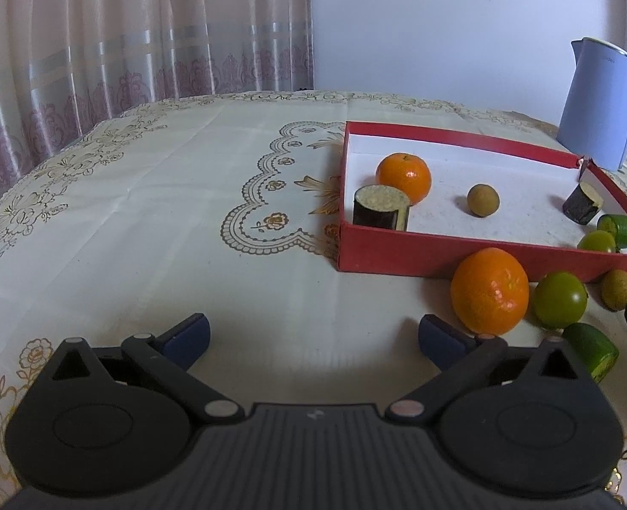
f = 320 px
Is the red tray at (451, 257) less than 5 inches away from where the picture was taken? (Y/N)
N.
What distance separates the spot at (297, 239) from the camera in inches?
8.3 inches.
Give me the depth of the green fruit at (560, 299). (in inches)
5.3 inches.
